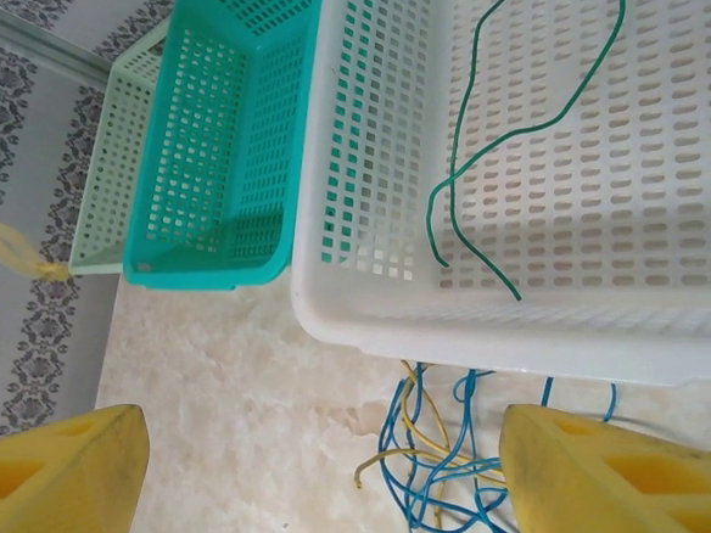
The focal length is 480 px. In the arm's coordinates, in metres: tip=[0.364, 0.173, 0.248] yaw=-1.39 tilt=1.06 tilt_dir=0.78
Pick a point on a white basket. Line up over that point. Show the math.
White basket: at (591, 208)
Spot straight below the gripper: (637, 422)
Offset right in the image ≈ 0.003 m
Offset up in the image ≈ 0.120 m
Image right, in the arm's axes = (cos(yaw), sin(yaw)) = (cos(-1.39), sin(-1.39)) = (0.180, -0.984)
Image up, in the arm's axes = (-sin(yaw), cos(yaw)) = (0.984, 0.180)
Move = offset right × image right + offset up × image up = 0.003 × (0.180, -0.984) + 0.120 × (0.984, 0.180) = (0.119, 0.019) m
New position = tip + move = (0.364, 0.173) + (0.119, 0.019) = (0.483, 0.192) m
Distance to move = √(0.119² + 0.019²) = 0.121 m
Lined up to begin with (within 0.02 m)? 0.121 ≥ 0.02, so no
